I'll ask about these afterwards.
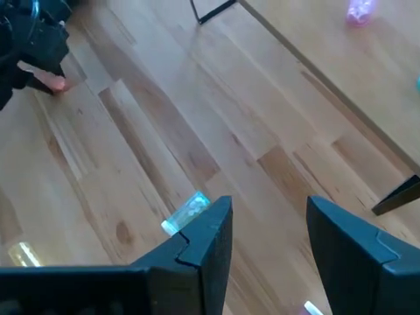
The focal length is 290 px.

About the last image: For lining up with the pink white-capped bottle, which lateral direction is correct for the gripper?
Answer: right
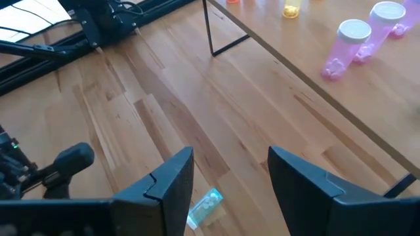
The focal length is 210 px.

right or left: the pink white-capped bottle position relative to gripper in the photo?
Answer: right
